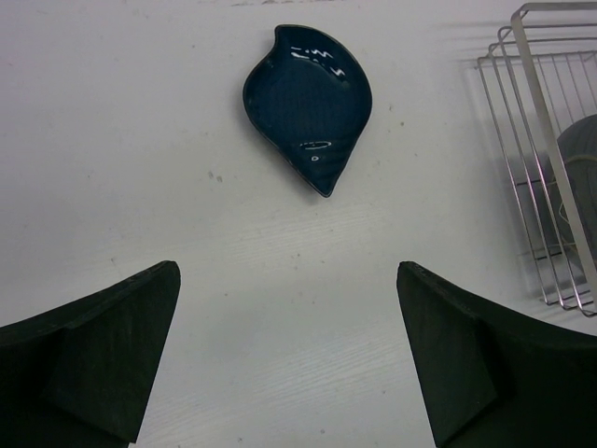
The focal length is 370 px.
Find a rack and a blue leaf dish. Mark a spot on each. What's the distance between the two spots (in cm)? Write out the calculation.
Rack: pixel (535, 88), depth ≈ 44.3 cm
Blue leaf dish: pixel (308, 100), depth ≈ 43.1 cm
Offset in the image plane ≈ 28.1 cm
Depth offset = 44.3 - 43.1 = 1.2 cm
Straight-line distance = √(offset in the image plane² + depth offset²) = √(28.1² + 1.2²) = 28.1 cm
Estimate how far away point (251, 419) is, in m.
0.39
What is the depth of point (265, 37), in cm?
46.5
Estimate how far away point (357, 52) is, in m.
0.50
